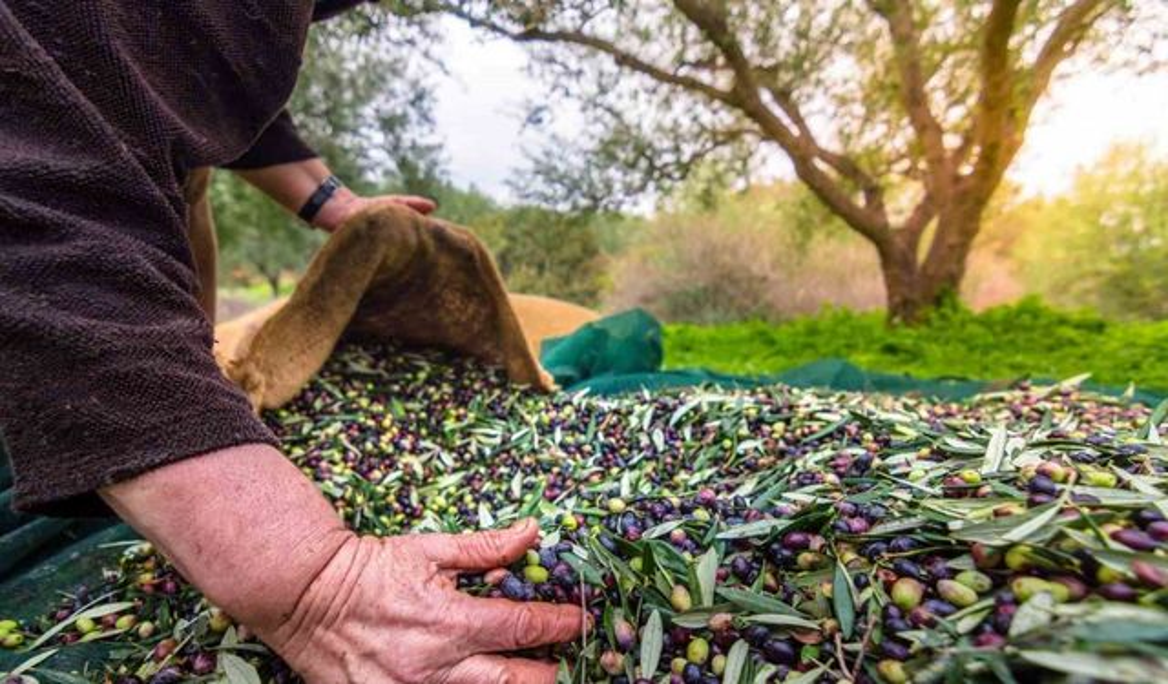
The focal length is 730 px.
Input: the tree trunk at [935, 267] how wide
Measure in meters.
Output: roughly 0.52 m
